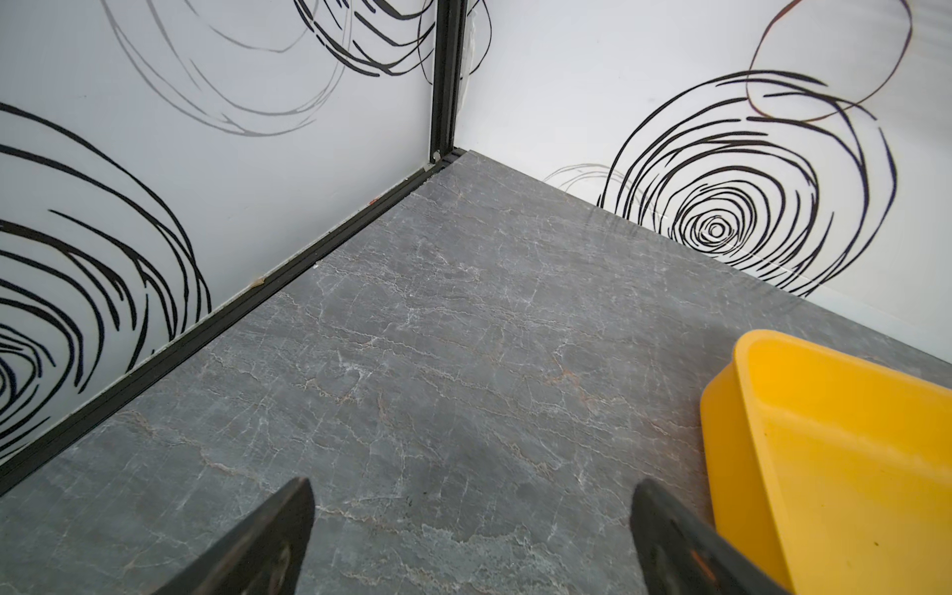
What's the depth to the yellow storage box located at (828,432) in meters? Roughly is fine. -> 0.29 meters
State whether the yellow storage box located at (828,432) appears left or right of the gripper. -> right
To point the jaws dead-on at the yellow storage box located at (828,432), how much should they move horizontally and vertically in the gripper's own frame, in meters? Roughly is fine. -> right 0.31 meters; down 0.14 meters
